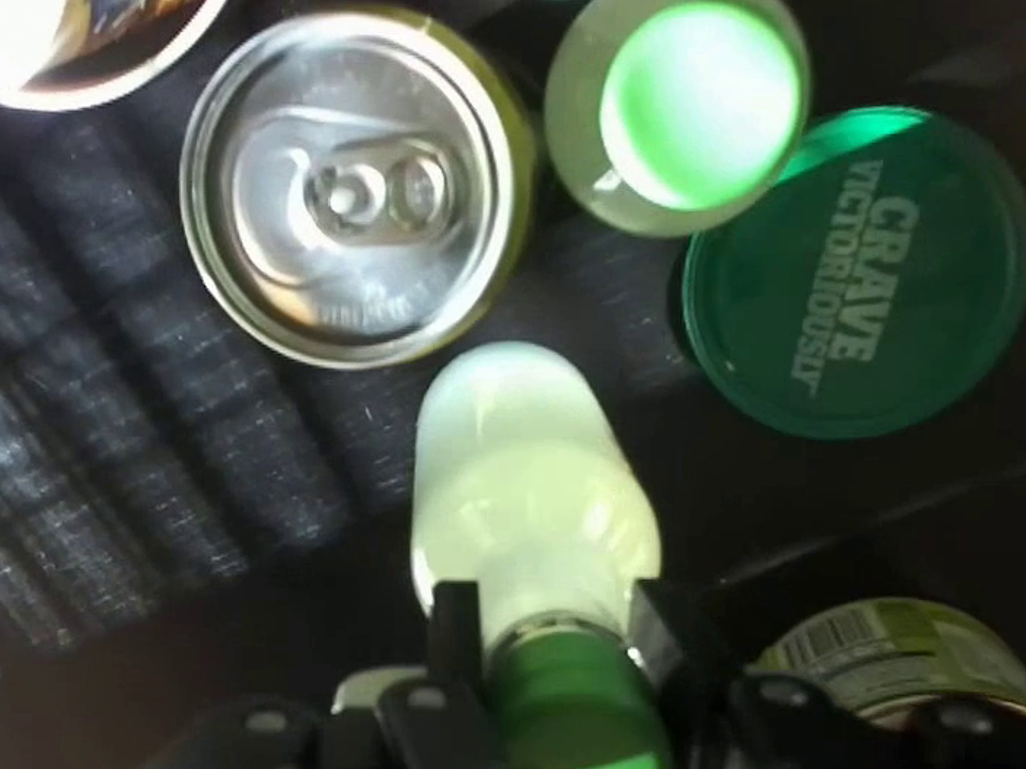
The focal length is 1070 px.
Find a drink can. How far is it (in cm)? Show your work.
Position in the image: (362, 149)
Edges: (181, 188), (534, 188)
Size in pixels = 534 − 181 = 353 px
Actual size ≈ 5.6 cm
Distance from the camera = focal length × actual size / size in pixels = 1070 × 5.6 / 353 = 17.0 cm
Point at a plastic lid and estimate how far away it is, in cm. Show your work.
Position in the image: (704, 83)
Edges: (601, 105), (800, 105)
Size in pixels = 800 − 601 = 199 px
Actual size ≈ 2.4 cm
Distance from the camera = focal length × actual size / size in pixels = 1070 × 2.4 / 199 = 12.9 cm
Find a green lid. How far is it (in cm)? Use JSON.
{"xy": [860, 283], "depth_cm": 28.9}
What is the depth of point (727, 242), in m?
0.292
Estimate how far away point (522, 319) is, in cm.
31.4
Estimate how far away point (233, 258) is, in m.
0.173
